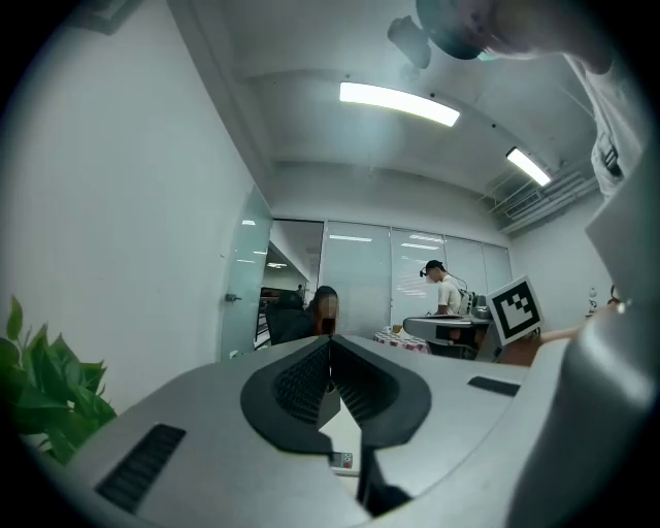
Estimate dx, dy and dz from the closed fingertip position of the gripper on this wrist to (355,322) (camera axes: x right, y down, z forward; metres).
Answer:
(0.373, 0.828, 2.046)

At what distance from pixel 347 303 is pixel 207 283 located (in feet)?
5.718

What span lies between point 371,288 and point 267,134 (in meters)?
2.861

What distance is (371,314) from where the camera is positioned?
2188 millimetres

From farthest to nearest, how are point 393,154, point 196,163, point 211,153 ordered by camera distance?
point 393,154
point 211,153
point 196,163

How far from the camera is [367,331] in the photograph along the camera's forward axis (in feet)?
6.991

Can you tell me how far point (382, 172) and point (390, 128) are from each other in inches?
38.74

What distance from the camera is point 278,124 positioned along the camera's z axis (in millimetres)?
1787

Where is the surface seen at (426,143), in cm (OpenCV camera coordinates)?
(149.4, -180.8, 182.7)

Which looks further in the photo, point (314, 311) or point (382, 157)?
point (382, 157)

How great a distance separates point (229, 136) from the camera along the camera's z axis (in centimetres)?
113.1

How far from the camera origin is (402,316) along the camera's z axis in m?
2.191

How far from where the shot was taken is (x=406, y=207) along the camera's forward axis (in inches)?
101.30

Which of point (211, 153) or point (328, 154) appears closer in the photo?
point (211, 153)

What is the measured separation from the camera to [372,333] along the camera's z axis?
212.3cm

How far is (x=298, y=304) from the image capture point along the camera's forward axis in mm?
1497

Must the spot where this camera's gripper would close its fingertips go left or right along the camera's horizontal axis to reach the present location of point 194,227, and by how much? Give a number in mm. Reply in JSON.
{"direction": "left", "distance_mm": 1063}

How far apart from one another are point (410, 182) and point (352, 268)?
2138 millimetres

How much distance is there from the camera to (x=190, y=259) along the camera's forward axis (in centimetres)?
97.8

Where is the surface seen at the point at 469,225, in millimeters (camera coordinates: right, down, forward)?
(2947, -759, 2576)

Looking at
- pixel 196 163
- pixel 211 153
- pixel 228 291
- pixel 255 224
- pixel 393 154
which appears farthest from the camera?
pixel 393 154

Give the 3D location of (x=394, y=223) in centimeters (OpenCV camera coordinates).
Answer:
(111.5, -65.3, 250.4)

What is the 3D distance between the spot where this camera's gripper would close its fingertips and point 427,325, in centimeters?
17.8

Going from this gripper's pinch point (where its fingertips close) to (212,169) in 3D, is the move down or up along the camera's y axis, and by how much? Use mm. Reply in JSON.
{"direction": "up", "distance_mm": 857}

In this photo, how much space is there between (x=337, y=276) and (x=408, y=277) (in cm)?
114.7

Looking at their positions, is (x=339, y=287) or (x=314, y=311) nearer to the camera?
(x=314, y=311)

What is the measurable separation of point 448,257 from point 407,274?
93.4 centimetres
